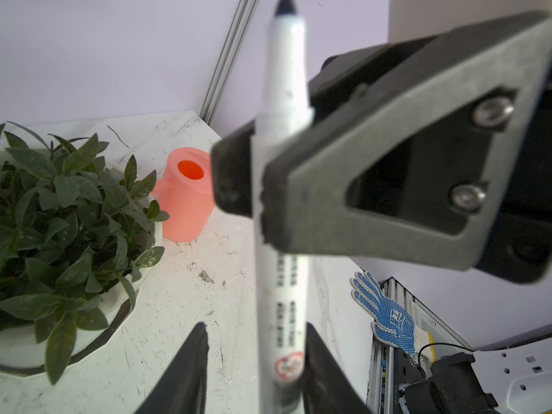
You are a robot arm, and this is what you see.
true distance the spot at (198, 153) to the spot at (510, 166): 35.6 centimetres
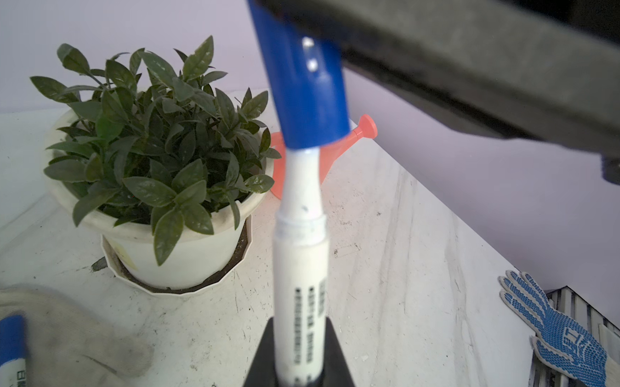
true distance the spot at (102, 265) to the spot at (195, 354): 13.5 centimetres
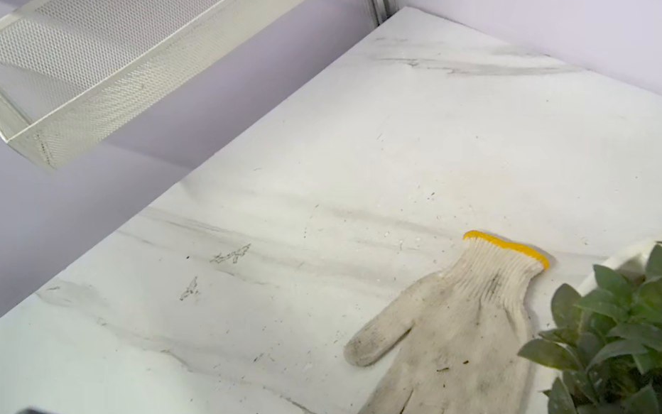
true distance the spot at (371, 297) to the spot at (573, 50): 33.8 centimetres
